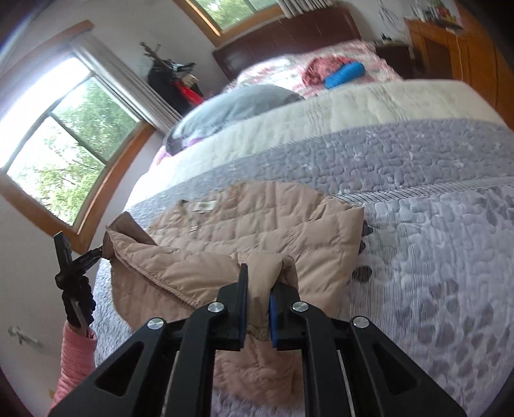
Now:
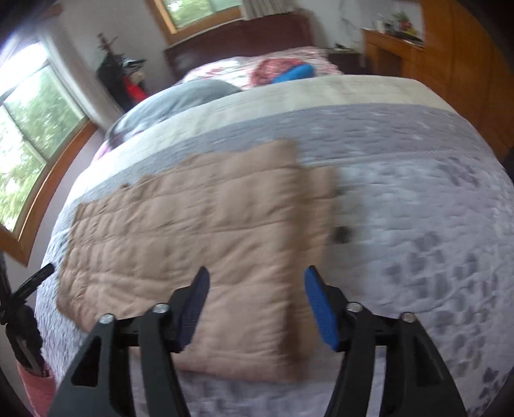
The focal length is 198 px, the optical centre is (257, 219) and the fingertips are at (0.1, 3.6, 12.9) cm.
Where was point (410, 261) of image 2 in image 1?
[422, 307]
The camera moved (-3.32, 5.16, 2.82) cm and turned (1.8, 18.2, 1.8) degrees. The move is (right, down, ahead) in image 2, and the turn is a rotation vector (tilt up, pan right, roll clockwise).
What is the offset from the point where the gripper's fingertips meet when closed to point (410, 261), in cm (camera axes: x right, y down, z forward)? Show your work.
Match in image 1: (422, 307)
Lens distortion: too large to triangulate
Depth ~ 16.0 cm
Right of the camera ~ 16.3 cm
Down from the camera ~ 4.5 cm
Offset = (right, down, depth) - fingertips = (16.3, 4.5, 16.0) - (0.1, 3.6, 12.9) = (16.2, 0.9, 3.1) cm
Between the fingers? no
